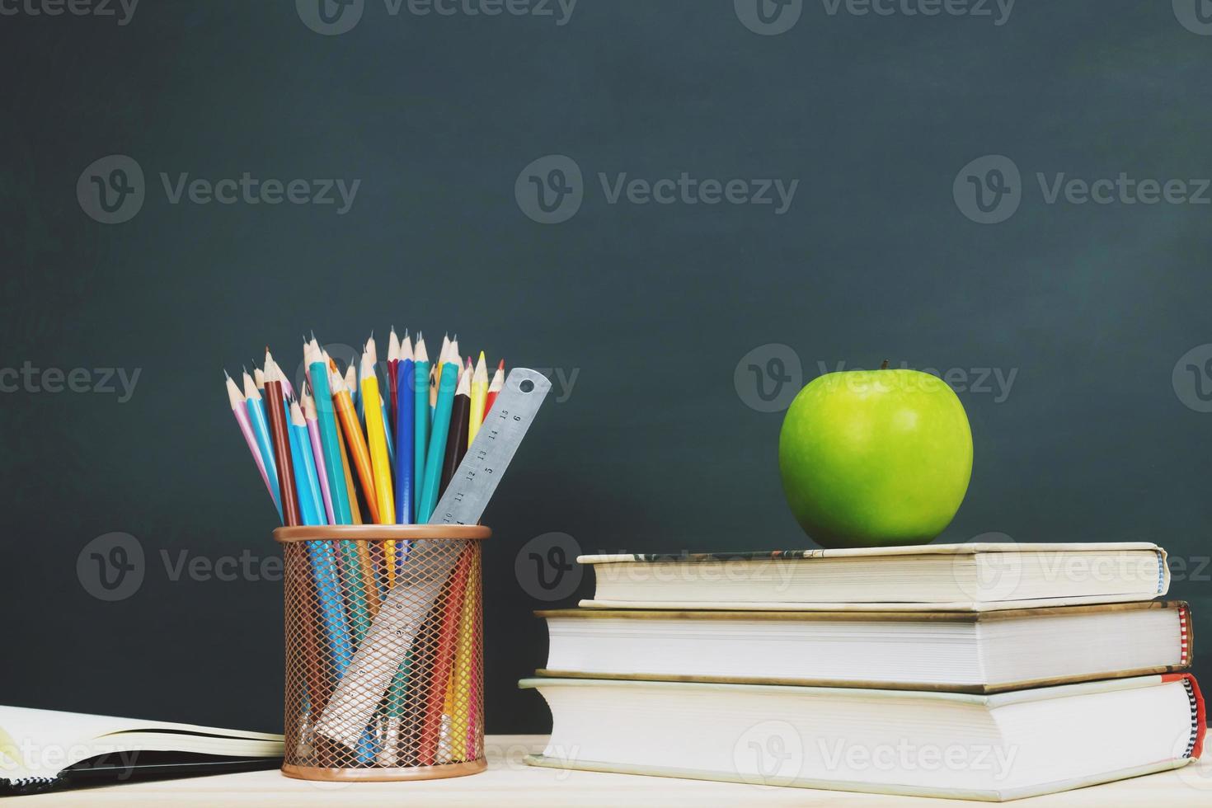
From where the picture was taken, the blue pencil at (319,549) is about 74.6cm away.
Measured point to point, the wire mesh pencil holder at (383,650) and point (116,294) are 29.5cm apart.
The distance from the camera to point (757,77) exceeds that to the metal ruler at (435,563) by 18.5cm.
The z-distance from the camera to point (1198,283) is 91.3cm.
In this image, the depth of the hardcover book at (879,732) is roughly 68.6cm.
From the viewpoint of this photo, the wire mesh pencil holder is 73.8cm away.
